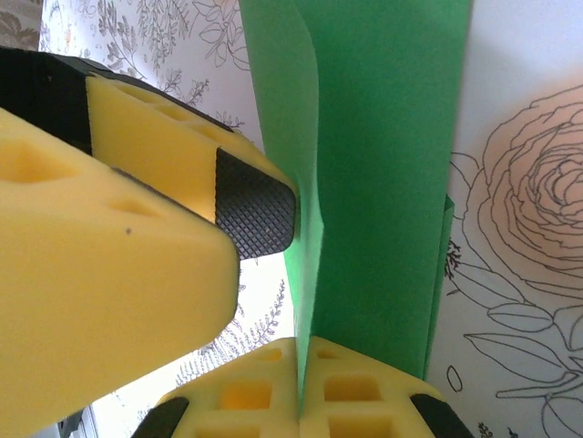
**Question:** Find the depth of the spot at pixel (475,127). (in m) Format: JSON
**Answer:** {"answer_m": 0.075}

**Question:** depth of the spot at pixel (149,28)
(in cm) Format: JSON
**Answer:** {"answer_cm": 19.1}

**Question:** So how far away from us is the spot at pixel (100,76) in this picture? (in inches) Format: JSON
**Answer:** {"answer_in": 3.6}

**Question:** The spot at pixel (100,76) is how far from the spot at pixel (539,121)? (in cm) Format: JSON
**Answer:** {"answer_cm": 10.3}

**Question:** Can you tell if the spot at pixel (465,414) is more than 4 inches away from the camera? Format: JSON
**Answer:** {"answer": false}

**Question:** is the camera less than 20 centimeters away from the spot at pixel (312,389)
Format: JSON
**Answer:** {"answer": true}

